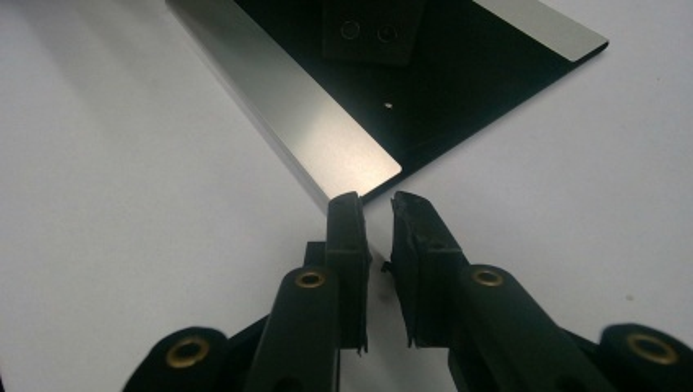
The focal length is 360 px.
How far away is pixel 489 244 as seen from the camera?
0.396 ft

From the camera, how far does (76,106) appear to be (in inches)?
5.95

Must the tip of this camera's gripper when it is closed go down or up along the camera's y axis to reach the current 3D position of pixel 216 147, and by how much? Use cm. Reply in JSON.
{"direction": "up", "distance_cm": 2.6}

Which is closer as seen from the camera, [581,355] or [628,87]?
[581,355]

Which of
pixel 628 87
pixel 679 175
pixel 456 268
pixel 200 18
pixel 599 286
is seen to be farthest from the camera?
pixel 200 18

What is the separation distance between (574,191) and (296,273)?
11.6cm

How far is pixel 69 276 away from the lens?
11.4 cm

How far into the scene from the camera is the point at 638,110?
15.5 centimetres

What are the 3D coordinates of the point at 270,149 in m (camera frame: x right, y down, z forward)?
(-0.030, -0.018, 0.141)

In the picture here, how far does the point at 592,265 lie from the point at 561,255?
0.033 feet

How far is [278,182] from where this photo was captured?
133 mm

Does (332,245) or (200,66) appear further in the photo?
(200,66)

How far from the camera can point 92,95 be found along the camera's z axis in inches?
6.10

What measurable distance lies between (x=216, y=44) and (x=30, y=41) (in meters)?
0.091

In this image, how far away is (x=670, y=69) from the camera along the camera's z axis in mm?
170

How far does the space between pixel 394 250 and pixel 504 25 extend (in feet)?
0.503

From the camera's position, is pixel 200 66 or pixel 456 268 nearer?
pixel 456 268

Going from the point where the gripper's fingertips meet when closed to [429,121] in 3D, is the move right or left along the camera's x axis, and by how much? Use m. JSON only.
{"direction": "right", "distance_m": 0.026}

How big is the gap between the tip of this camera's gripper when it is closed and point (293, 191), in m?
0.034

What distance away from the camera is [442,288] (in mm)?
71

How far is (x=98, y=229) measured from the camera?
12.2 centimetres

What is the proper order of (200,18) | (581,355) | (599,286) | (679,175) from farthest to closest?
(200,18), (679,175), (599,286), (581,355)

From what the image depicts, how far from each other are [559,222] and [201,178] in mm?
131

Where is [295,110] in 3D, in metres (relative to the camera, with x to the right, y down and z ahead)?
(-0.022, -0.036, 0.151)

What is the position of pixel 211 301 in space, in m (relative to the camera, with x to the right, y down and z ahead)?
(-0.042, 0.033, 0.110)

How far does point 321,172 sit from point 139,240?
67 millimetres

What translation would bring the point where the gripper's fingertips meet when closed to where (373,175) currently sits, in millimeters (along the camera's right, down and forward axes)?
(2, -14, 22)
